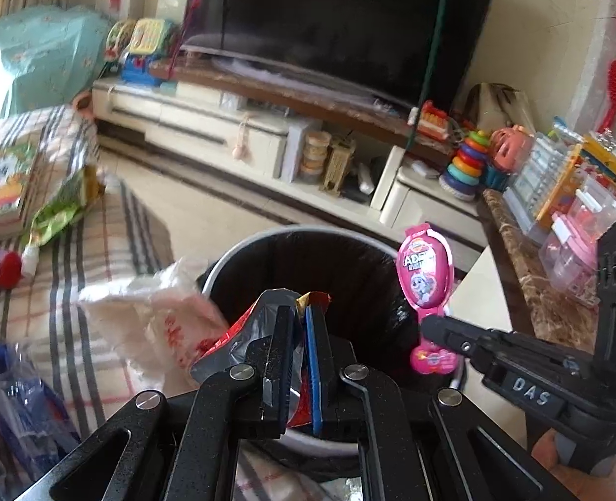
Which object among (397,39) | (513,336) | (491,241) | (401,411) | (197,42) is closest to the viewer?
(401,411)

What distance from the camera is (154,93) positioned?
3.581ft

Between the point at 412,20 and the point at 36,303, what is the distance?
1.18 meters

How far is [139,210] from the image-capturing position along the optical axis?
298 millimetres

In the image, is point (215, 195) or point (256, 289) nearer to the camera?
point (256, 289)

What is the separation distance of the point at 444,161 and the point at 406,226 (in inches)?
10.44

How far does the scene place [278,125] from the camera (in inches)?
40.77

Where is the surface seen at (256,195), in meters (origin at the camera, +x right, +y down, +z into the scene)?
(-0.210, -0.223, 1.211)

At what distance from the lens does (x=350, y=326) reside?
32.4 centimetres

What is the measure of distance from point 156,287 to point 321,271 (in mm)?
187

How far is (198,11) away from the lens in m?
1.00

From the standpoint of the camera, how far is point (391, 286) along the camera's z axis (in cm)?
29.1

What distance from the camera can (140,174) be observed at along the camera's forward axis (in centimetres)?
115.8

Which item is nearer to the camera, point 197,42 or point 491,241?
point 491,241

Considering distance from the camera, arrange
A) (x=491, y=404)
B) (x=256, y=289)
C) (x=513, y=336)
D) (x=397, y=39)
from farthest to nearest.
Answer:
1. (x=397, y=39)
2. (x=491, y=404)
3. (x=256, y=289)
4. (x=513, y=336)

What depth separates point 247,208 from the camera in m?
1.14

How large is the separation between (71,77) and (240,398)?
1766 mm

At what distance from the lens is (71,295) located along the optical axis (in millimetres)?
183

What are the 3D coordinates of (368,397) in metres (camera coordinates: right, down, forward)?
(0.016, 0.038, 0.072)

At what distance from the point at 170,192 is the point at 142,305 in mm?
1117

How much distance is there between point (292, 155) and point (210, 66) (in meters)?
0.57

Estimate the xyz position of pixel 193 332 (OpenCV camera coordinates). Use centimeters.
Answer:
(-6.0, 4.4, 15.1)
